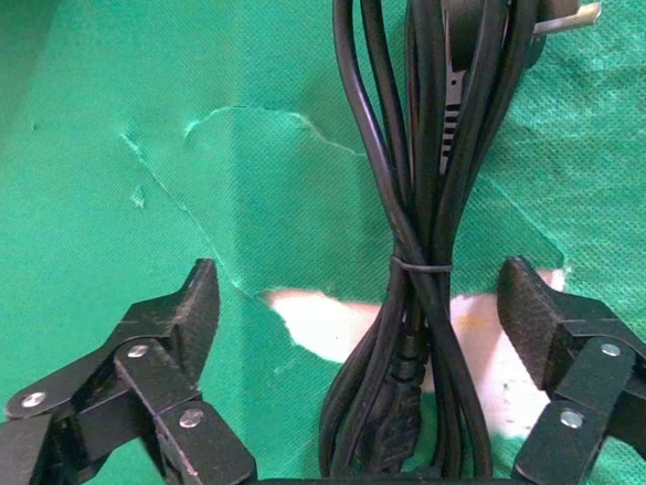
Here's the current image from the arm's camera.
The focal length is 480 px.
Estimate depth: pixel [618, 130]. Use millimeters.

159mm.

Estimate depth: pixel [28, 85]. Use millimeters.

241mm.

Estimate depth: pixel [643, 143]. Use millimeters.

157mm.

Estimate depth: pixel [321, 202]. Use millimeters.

200mm.

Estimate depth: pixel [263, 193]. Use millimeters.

207mm.

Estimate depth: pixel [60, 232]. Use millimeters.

250mm.

